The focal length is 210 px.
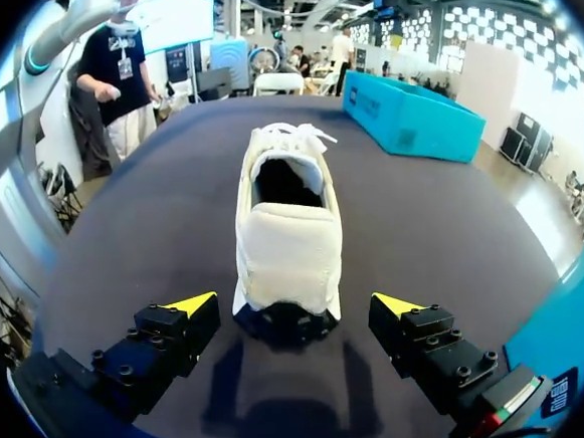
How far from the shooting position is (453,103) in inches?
16.69

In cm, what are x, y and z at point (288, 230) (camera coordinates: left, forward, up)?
(0.1, 9.5, -0.5)

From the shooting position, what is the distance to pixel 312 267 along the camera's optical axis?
0.10 m

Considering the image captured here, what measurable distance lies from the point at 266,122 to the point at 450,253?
1.697ft

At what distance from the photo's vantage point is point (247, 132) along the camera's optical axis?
473 millimetres

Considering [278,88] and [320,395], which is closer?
[320,395]

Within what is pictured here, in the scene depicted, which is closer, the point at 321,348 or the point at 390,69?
the point at 321,348

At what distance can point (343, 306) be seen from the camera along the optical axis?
178 millimetres

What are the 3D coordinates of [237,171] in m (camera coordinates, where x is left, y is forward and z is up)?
(0.091, 0.342, 0.080)

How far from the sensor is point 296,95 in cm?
79.4

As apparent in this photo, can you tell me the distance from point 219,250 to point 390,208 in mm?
231

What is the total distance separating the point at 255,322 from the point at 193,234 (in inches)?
5.42

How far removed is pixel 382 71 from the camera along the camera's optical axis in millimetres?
4673

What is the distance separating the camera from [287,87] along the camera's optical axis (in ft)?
5.09

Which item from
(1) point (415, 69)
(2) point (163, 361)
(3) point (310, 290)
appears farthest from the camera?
(1) point (415, 69)

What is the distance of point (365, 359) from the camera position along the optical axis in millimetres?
140

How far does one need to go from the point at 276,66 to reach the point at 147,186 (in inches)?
121.62

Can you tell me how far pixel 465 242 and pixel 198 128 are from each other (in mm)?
660

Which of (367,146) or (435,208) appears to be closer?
(435,208)

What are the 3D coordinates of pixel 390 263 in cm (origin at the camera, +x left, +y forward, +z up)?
(-10.8, 21.1, -4.9)

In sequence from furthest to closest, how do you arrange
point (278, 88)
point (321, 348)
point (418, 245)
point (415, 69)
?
point (415, 69), point (278, 88), point (418, 245), point (321, 348)

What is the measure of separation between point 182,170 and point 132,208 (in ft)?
0.40

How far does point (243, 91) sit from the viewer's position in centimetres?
266.5
